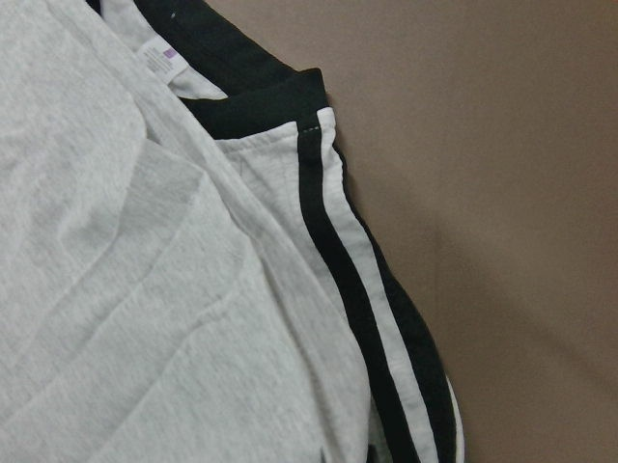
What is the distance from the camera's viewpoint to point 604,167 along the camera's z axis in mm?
184

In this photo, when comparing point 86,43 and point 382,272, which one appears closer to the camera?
point 382,272

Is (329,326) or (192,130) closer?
(329,326)

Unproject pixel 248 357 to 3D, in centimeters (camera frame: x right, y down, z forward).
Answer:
(-2.8, 5.8, 20.2)

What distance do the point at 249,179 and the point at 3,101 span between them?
0.153 meters

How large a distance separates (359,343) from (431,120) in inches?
4.11

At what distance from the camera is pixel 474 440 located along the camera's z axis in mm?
184

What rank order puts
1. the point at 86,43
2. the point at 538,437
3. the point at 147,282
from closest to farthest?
the point at 538,437
the point at 147,282
the point at 86,43

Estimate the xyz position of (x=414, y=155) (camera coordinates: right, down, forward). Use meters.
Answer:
(0.047, -0.033, 0.201)

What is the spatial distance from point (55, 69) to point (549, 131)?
0.251 metres

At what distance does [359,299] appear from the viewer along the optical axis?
19.5cm

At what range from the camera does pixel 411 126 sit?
0.203m

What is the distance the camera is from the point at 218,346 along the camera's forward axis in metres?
0.207

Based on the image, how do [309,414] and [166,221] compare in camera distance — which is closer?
[309,414]

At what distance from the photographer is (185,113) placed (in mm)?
222

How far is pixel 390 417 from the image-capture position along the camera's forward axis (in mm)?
187

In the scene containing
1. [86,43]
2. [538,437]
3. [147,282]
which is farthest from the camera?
[86,43]

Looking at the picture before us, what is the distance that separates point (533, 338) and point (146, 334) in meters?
0.174

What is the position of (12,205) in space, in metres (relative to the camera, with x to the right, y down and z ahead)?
(-0.159, -0.013, 0.238)

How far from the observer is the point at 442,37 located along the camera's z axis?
0.668 ft

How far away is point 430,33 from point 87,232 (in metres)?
0.194

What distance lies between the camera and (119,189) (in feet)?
0.747

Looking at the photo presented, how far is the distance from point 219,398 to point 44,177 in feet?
0.487
